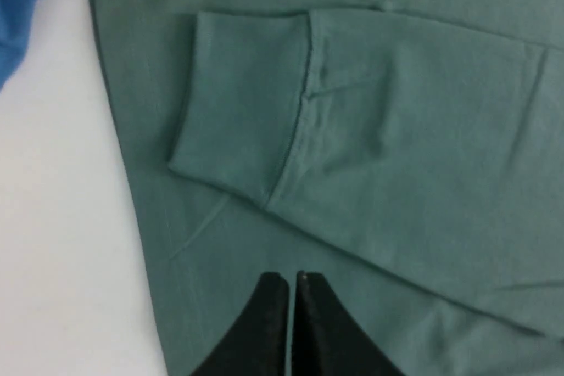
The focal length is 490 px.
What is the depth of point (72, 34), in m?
0.244
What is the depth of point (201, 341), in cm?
25.9
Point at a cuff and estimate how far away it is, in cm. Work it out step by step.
Pixel: (252, 50)
Edges: (224, 188), (257, 17)
Size in the image = √((257 - 224)² + (188 - 17)²) = 174 px
True size ≈ 8.6 cm
Distance = focal length · true size / size in the image = 490 · 8.6 / 174 = 24.2 cm
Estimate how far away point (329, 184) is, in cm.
24.8
